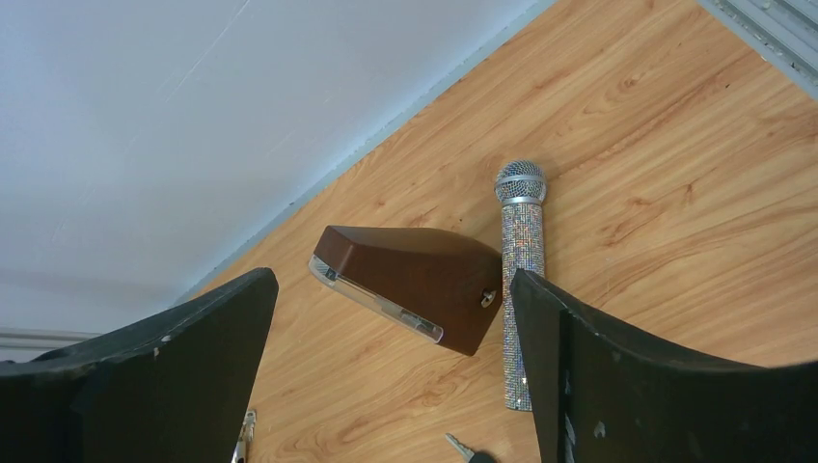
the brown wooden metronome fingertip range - 19 cm
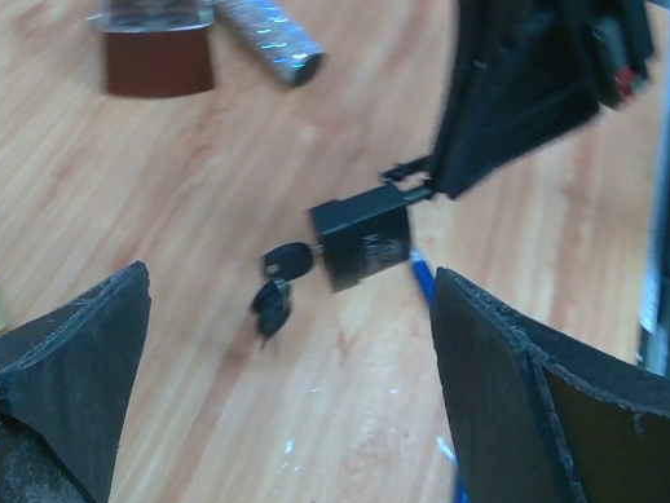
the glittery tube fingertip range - 38 cm
